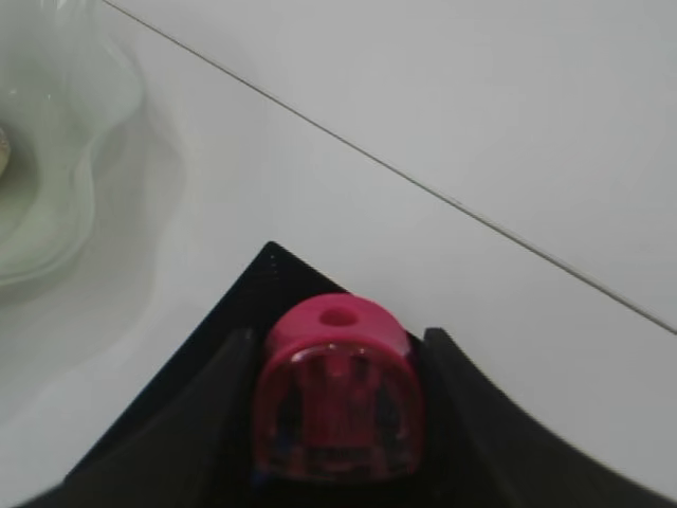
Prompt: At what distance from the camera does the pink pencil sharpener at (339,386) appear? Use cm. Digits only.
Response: 9.9

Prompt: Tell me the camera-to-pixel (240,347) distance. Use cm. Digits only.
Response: 10.5

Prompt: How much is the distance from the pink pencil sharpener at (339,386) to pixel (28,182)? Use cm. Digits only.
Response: 23.3

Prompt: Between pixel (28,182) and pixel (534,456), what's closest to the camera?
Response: pixel (534,456)

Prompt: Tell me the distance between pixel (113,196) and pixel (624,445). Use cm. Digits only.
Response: 26.4

